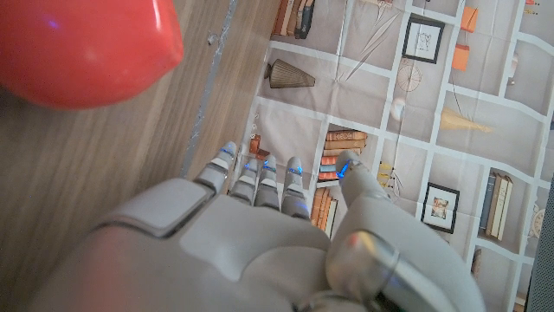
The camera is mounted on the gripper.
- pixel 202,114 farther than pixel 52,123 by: 6.1 in
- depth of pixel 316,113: 20.3 in
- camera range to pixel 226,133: 14.2 in
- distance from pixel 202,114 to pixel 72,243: 6.6 in
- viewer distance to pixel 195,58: 7.8 in
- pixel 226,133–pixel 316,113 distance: 10.3 in
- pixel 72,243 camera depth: 4.7 in
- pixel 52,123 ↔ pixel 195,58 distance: 5.3 in
